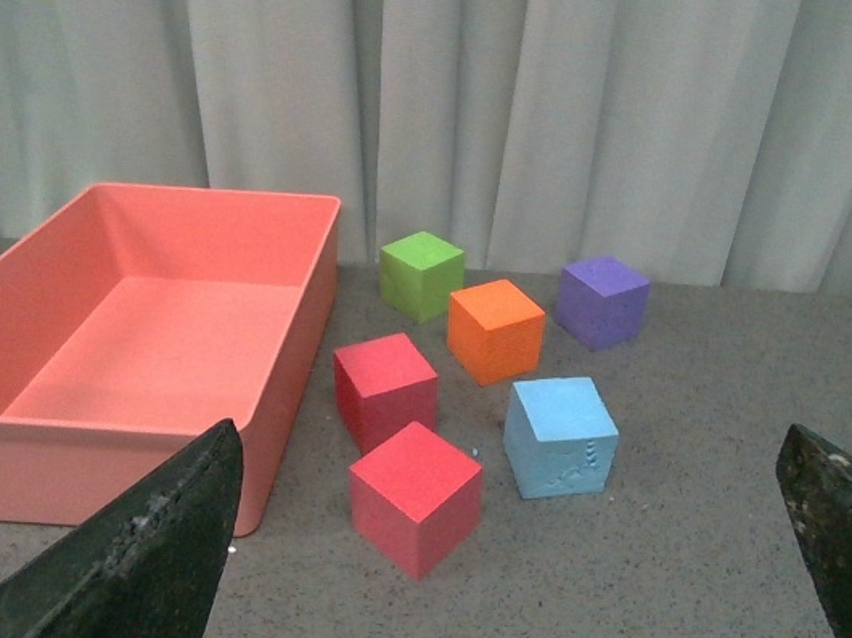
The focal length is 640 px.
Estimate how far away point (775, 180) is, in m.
0.670
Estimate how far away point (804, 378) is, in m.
0.591
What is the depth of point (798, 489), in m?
0.094
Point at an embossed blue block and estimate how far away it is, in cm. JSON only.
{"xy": [560, 439], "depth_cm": 41.9}
